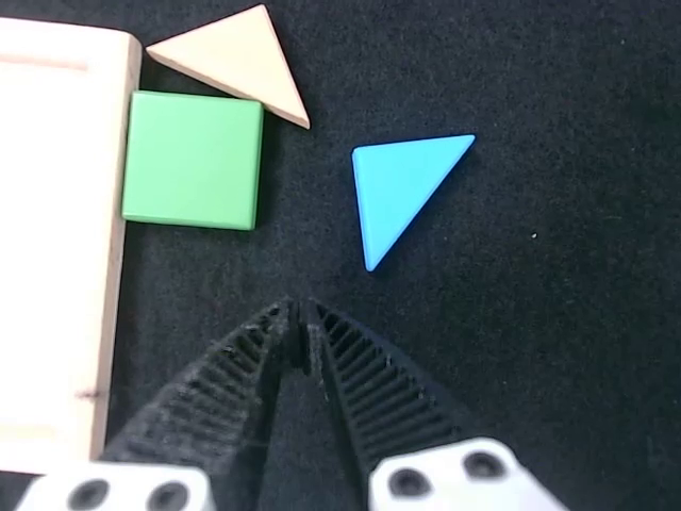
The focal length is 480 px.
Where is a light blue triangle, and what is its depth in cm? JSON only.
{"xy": [403, 186], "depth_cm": 13.5}
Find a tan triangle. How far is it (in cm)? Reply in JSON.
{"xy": [239, 59], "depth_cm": 13.7}
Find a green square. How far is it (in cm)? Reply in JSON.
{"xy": [193, 160], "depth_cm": 13.5}
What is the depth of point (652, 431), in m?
0.144
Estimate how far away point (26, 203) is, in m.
0.138
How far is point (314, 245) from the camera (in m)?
0.141
